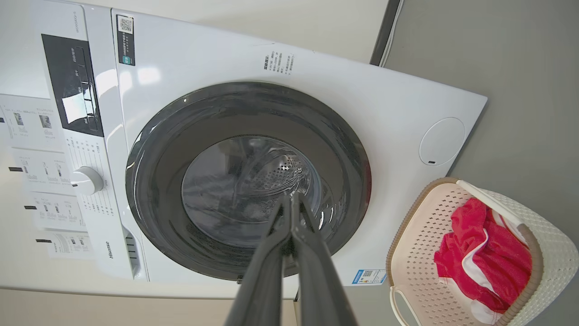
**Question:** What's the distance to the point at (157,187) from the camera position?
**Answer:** 42.1 centimeters

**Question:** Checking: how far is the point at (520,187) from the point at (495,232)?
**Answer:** 10.6 centimeters

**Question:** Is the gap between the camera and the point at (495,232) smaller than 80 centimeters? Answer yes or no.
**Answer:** yes

